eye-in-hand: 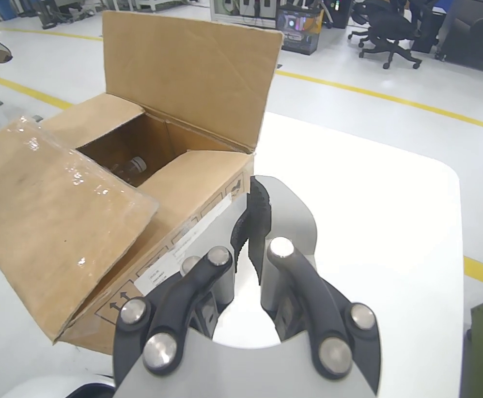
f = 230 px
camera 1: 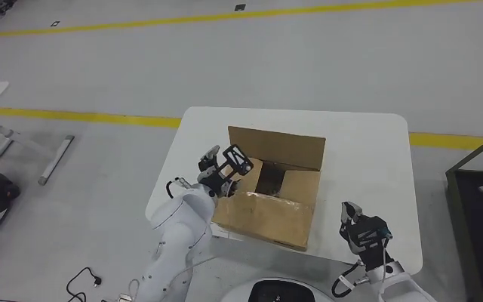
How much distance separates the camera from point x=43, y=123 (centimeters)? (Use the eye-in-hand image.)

34.9 centimeters

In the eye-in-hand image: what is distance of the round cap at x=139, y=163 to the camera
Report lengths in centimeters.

45.0 centimeters

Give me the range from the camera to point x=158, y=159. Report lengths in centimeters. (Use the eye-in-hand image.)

43.0 centimeters

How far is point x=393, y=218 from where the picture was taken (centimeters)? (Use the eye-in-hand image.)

39.6 centimeters

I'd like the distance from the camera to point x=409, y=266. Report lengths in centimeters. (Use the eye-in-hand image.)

34.0 centimeters

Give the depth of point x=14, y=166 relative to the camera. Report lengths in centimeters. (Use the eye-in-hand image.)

27.3 centimeters

